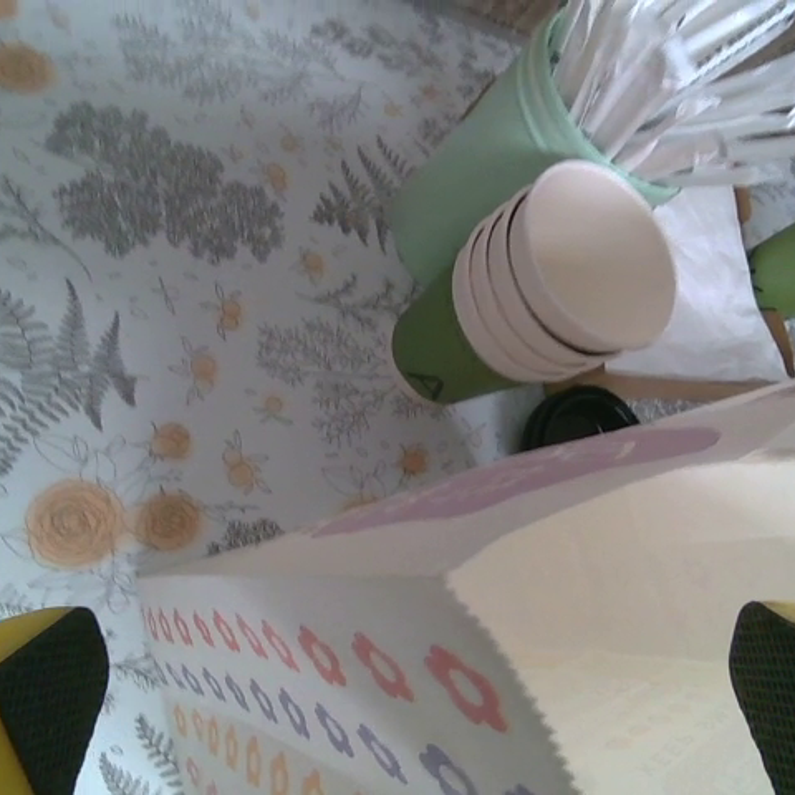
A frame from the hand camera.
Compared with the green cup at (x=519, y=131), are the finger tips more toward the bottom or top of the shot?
Bottom
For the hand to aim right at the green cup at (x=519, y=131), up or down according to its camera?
up
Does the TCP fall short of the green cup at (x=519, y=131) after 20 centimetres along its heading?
Yes
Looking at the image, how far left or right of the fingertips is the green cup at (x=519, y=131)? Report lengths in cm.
right by 5.3
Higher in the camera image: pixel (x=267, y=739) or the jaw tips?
The jaw tips
